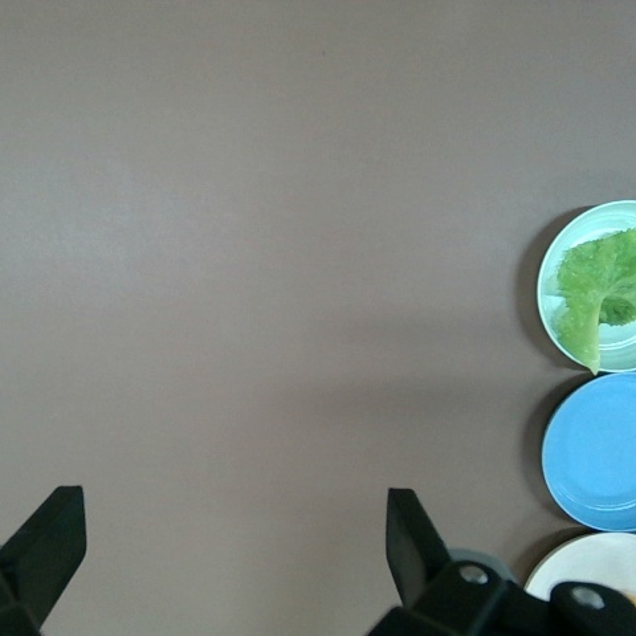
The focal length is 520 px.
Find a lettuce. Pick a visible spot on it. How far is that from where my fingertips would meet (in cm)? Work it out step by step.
Where the fingertips would meet: pixel (235, 517), depth ≈ 16.4 cm
Lettuce: pixel (616, 280), depth ≈ 58.9 cm
Forward = object depth - fingertip depth = 58.9 - 16.4 = 42.5 cm
Right of the fingertips ≈ 41.4 cm
Down from the fingertips ≈ -11.3 cm
Total distance = √(forward² + right² + down²) = √(42.5² + 41.4² + (-11.3)²) = 60.4 cm
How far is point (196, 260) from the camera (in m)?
0.609
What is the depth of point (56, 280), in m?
0.611
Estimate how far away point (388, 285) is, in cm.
61.2
